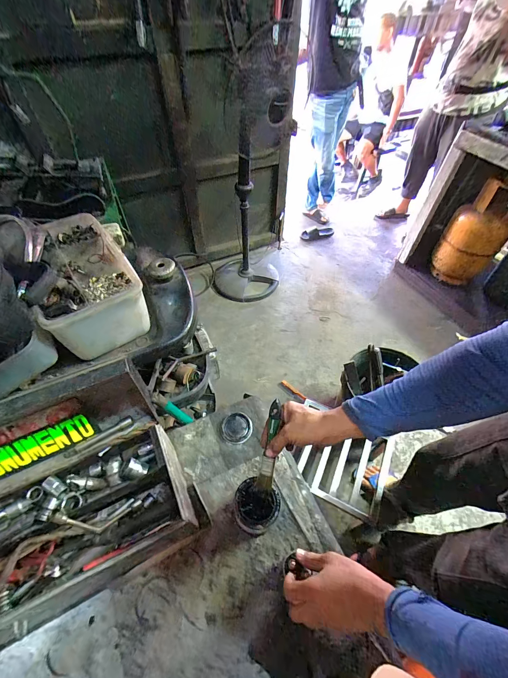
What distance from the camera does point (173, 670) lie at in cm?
45.9

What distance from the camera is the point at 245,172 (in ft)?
5.275

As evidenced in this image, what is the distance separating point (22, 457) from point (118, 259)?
1.299ft

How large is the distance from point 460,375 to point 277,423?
28.1cm

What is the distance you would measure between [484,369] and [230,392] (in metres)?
1.240

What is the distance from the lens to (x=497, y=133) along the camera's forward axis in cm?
126.1

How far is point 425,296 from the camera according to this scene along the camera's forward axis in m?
1.830

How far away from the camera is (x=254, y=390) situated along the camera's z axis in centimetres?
145.1

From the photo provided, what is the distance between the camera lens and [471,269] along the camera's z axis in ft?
5.473

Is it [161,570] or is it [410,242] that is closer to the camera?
[161,570]

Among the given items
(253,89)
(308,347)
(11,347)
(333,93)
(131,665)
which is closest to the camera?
(11,347)

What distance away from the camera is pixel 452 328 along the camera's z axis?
1.673 metres

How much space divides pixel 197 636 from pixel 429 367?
1.897 ft

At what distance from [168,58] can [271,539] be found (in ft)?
5.933

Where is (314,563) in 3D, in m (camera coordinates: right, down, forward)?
(0.096, 0.355, 0.455)

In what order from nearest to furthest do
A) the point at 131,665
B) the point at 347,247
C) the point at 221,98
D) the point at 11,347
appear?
1. the point at 11,347
2. the point at 131,665
3. the point at 221,98
4. the point at 347,247

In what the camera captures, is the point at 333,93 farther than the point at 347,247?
No

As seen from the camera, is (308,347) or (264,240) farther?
(264,240)

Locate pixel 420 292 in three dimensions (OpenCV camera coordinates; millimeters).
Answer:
(1081, -301, 1863)

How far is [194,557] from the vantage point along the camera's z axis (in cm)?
54.6

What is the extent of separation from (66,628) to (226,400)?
1.020m

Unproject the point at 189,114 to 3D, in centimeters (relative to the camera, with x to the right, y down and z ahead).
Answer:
(-30.9, -106.5, 136.5)

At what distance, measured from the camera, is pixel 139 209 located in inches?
68.81
